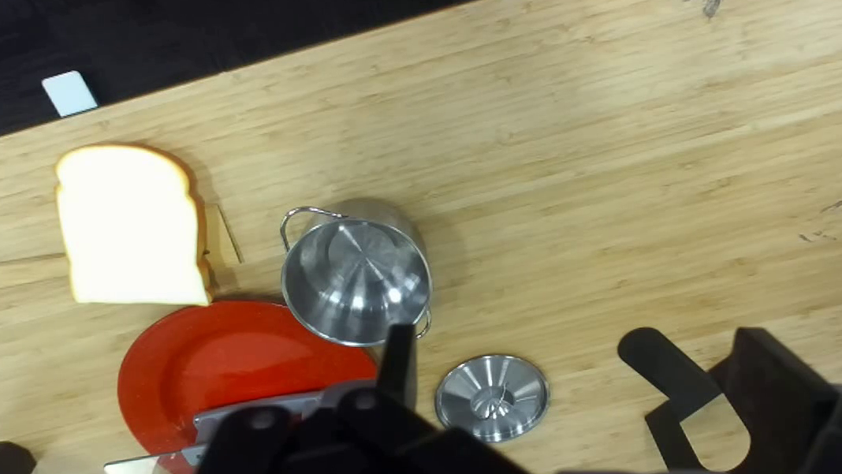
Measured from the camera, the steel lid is 0.614 meters away.
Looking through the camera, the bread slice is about 0.468 meters away.
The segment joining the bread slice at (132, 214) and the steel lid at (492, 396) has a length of 0.375 meters.
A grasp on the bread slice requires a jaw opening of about 0.110 meters.
